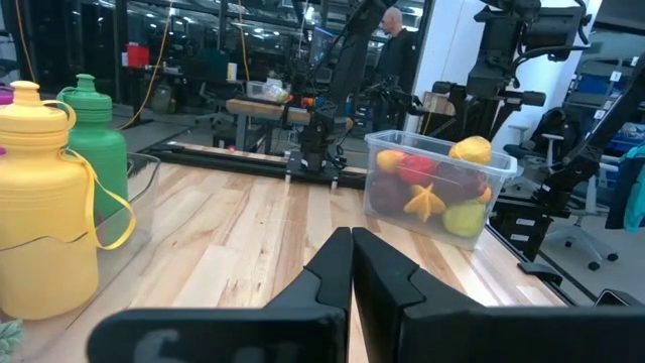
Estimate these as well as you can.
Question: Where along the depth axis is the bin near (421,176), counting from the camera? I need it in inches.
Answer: 22 in

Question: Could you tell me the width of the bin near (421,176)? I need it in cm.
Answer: 22 cm

